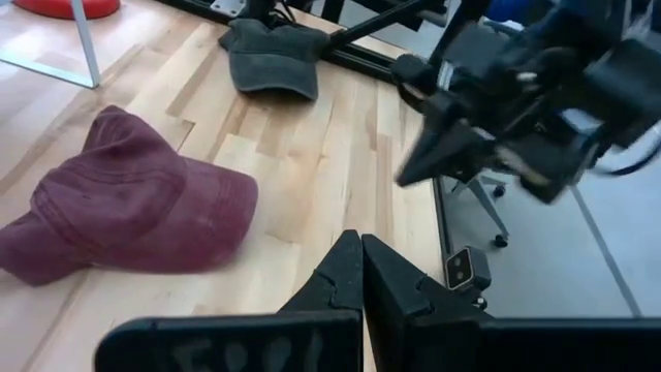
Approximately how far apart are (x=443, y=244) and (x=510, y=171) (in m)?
0.199

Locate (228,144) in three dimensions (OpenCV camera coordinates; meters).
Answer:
(-0.141, -0.060, 0.450)

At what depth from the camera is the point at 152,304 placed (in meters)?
0.301

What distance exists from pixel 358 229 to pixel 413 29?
68.8cm

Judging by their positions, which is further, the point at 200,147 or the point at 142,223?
the point at 200,147

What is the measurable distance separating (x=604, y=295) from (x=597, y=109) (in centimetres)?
195.8

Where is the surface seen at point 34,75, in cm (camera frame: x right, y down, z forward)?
(-37.7, -14.3, 41.8)

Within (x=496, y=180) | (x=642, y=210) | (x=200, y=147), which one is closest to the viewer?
(x=200, y=147)

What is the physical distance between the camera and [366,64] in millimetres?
670

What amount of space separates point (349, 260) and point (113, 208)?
289 mm

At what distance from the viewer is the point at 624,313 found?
1652 mm

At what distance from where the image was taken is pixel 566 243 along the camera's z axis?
73.13 inches

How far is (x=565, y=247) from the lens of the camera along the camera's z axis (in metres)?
1.829

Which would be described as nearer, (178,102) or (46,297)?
(46,297)

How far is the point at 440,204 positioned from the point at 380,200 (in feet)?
0.331

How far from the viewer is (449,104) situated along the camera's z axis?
0.964 ft

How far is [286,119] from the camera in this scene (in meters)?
0.518

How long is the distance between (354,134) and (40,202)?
40.2 centimetres

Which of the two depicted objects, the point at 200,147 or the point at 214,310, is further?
the point at 200,147

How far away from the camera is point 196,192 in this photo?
1.106ft

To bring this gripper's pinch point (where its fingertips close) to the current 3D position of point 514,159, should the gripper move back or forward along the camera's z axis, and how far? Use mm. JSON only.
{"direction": "forward", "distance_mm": 147}

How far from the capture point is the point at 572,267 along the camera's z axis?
175.1 cm

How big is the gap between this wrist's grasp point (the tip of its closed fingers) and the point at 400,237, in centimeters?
34.5

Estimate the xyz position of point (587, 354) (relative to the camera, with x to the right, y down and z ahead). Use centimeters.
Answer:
(2.8, 1.8, 3.6)

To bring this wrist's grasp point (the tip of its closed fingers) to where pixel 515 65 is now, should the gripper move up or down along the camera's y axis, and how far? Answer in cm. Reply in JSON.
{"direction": "up", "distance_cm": 10.7}

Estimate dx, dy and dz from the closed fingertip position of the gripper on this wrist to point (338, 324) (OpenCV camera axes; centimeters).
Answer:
(-1.0, -0.5, -7.4)

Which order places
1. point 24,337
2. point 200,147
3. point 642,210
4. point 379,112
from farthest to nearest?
point 642,210
point 379,112
point 200,147
point 24,337
